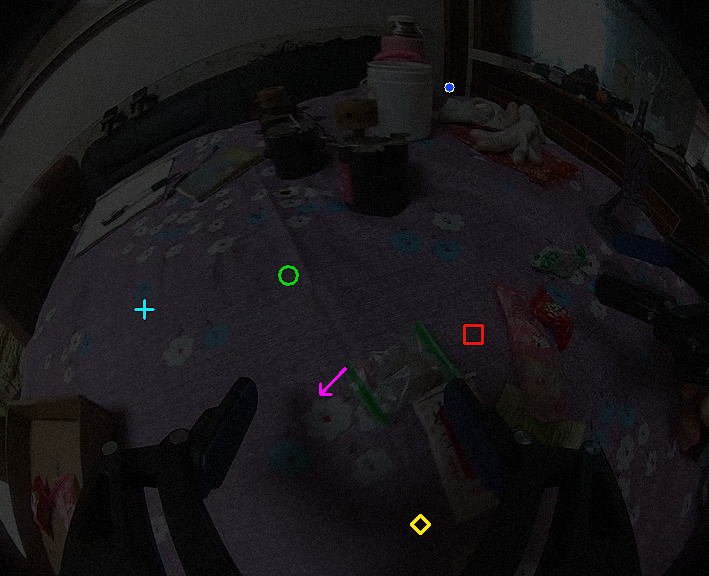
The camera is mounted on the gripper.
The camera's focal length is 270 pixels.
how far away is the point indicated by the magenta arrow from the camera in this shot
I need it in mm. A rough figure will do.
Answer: About 140 mm
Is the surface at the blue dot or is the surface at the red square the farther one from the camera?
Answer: The surface at the blue dot
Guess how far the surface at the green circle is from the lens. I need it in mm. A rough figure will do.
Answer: About 183 mm
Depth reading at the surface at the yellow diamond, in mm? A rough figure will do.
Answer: About 97 mm
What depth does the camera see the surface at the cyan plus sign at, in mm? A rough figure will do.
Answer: About 180 mm
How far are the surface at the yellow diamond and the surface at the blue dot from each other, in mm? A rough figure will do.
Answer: About 1699 mm
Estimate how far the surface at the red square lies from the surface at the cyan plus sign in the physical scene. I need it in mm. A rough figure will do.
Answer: About 248 mm
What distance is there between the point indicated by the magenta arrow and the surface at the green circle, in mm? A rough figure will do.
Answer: About 85 mm
